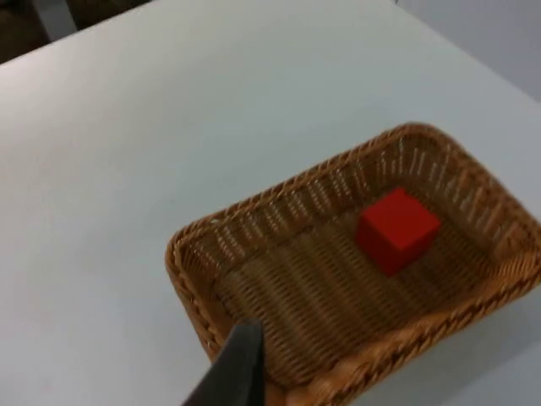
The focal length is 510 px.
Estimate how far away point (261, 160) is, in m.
0.556
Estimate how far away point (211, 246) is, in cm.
45.0
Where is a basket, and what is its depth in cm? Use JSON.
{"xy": [355, 271], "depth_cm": 46.6}
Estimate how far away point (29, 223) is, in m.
0.519
